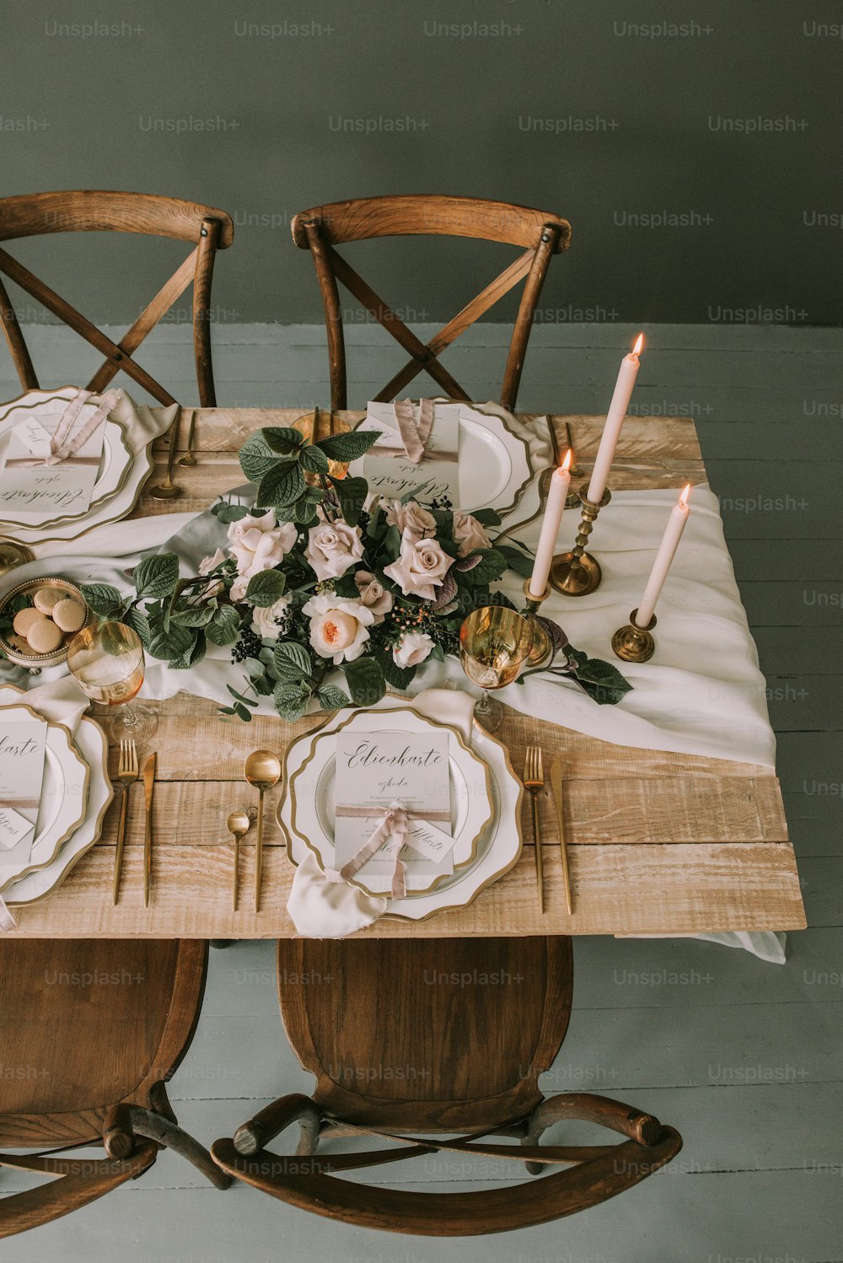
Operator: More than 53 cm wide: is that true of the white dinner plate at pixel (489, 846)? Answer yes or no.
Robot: no
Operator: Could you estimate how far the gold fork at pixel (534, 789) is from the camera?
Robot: roughly 132.4 cm
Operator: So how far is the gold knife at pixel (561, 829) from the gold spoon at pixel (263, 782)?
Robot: roughly 37.5 cm
